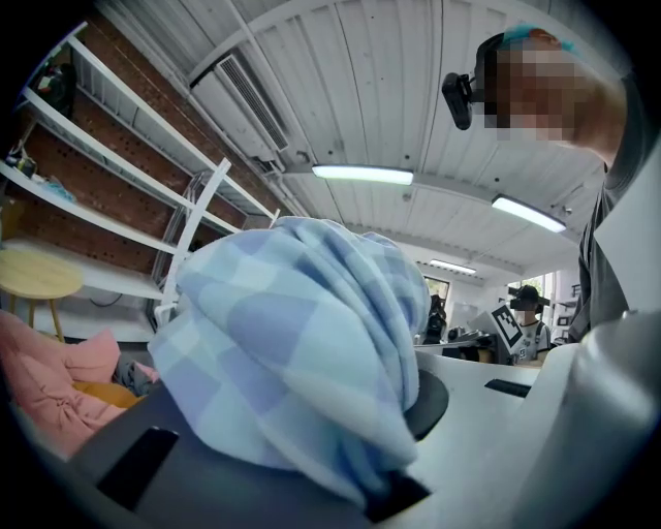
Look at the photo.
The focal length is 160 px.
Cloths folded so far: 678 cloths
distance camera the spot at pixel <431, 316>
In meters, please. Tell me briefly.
Looking through the camera, the spot at pixel <431, 316> is about 2.1 metres away.

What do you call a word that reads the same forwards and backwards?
A palindrome.

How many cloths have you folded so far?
678 cloths.

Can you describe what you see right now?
I see a bundled blue checked cloth in front of me in a white-ceilinged workspace, with shelves and pink fabric to the left and people to the right.

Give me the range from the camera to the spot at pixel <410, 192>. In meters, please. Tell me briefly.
Measured from the camera, the spot at pixel <410, 192> is 2.2 metres away.

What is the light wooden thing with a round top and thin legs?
A small wooden stool or table.

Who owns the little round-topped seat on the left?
I can't tell who owns it from the photo.

